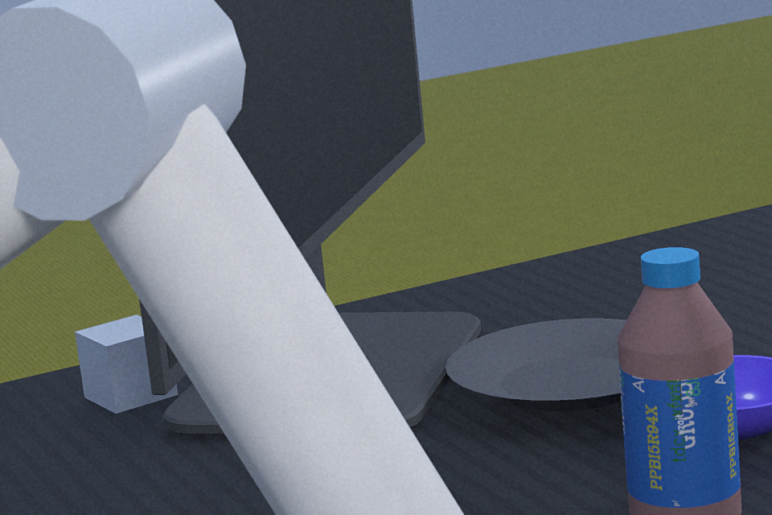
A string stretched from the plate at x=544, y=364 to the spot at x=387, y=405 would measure 0.628 m.
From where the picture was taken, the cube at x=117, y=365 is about 1.316 m away.
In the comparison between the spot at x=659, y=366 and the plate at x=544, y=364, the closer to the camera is the spot at x=659, y=366.
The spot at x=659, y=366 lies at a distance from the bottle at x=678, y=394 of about 0.018 m.
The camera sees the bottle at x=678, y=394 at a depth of 1.032 m.
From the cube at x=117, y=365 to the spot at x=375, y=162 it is 0.257 m.
